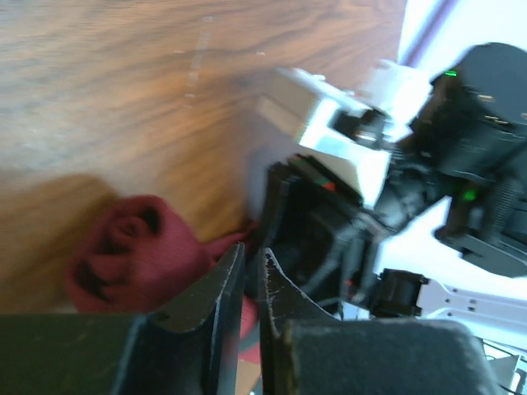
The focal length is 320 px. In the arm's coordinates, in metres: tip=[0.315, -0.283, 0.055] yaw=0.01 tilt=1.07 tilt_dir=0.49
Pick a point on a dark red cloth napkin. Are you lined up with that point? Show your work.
Dark red cloth napkin: at (142, 255)
Where the gripper would land, going straight down: (173, 225)
Error right in the image ≈ -0.038 m
Error up in the image ≈ 0.011 m (as if seen from straight overhead; perspective puts the point's pixel below the landing spot)
Image right, in the arm's axes = (cos(yaw), sin(yaw)) = (cos(0.01), sin(0.01)) = (1.000, 0.010)
Image up, in the arm's axes = (-sin(yaw), cos(yaw)) = (-0.010, 1.000)
Move = error right × image right + error up × image up = -0.038 × (1.000, 0.010) + 0.011 × (-0.010, 1.000) = (-0.038, 0.011) m
New position = tip + move = (0.315, -0.283) + (-0.038, 0.011) = (0.277, -0.272) m
Length of the move = √((-0.038)² + 0.011²) = 0.040 m
Lined up (within 0.02 m)? 0.040 ≥ 0.02, so no
